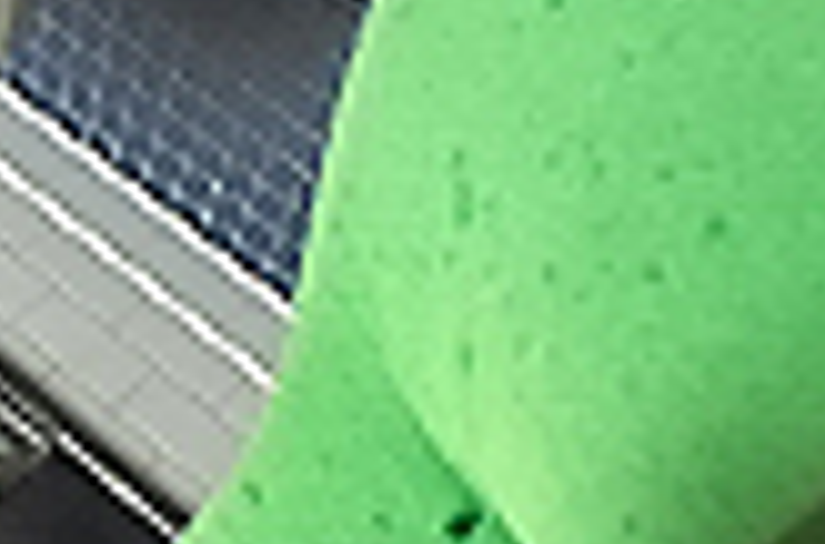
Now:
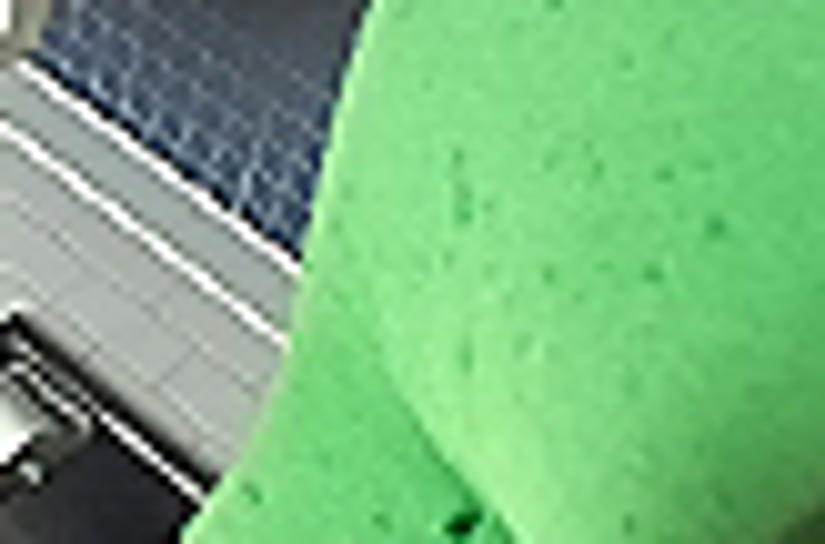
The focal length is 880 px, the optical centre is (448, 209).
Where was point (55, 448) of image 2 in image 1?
[11, 469]
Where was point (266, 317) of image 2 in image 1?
[227, 337]
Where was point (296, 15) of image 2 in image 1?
[263, 38]
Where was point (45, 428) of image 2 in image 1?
[0, 448]
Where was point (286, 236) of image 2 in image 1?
[249, 257]
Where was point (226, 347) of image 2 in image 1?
[186, 367]
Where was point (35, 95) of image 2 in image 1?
[5, 115]
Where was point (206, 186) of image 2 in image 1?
[174, 206]
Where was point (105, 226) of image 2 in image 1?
[71, 245]
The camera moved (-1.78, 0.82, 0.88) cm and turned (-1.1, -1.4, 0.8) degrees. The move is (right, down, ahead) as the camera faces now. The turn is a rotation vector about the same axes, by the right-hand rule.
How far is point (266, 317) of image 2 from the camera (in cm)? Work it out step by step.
In image 1: (227, 337)
Lens distortion: small
Corrected for the turn = (227, 337) rotated by (1.1, 1.4, -0.8) degrees = (252, 322)
Disparity in x = 252 - 266 = -14 px
Pixels from centre = 252 - 448 = -196 px
Depth = (focal length * move right - pixels from centre * move ahead) / disparity = (880 * (-1.78) - (-196) * 0.88) / (-14) = (-1566.4 - (-172.48)) / (-14) = -1393.92 / (-14) = 99.6 cm
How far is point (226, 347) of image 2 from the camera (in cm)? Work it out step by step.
In image 1: (186, 367)
Lens distortion: small
Corrected for the turn = (186, 367) rotated by (1.1, 1.4, -0.8) degrees = (212, 352)
Disparity in x = 212 - 226 = -14 px
Pixels from centre = 212 - 448 = -236 px
Depth = (focal length * move right - pixels from centre * move ahead) / disparity = (880 * (-1.78) - (-236) * 0.88) / (-14) = (-1566.4 - (-207.68)) / (-14) = -1358.72 / (-14) = 97.1 cm
